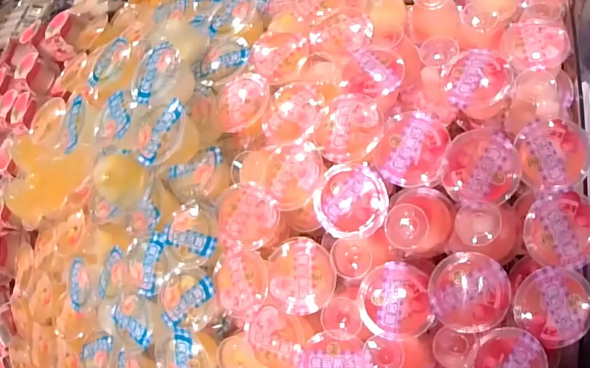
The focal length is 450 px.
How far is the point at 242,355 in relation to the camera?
453mm

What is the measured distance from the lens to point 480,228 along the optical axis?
381mm

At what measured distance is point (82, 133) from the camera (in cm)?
50.5

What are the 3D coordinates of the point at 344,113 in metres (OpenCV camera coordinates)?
(0.049, -0.071, 0.448)

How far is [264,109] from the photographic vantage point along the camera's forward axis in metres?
0.49

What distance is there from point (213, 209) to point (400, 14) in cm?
31.0

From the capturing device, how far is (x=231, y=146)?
579 millimetres

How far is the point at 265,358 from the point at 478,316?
0.715ft

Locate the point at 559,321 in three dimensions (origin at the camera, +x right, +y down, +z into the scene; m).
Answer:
(0.223, 0.120, 0.322)

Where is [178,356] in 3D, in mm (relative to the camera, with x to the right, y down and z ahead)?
(-137, 183, 458)

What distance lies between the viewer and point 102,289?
0.53 metres

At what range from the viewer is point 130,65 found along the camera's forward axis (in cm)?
51.9

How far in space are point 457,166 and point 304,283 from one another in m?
0.19

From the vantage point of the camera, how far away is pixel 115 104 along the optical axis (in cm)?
50.5

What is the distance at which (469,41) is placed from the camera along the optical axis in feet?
1.54

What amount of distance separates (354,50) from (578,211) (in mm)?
291

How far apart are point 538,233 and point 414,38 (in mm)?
298
